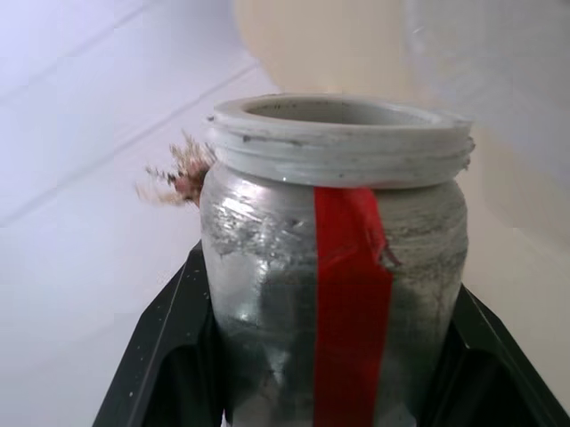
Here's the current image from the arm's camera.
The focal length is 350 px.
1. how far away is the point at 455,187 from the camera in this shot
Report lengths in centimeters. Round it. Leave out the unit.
6
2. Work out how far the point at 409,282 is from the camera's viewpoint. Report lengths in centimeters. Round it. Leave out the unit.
5
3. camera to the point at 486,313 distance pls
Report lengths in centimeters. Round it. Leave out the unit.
7
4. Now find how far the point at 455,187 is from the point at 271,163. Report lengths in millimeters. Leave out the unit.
34
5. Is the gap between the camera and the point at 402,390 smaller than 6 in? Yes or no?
yes
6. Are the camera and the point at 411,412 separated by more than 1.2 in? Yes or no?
yes
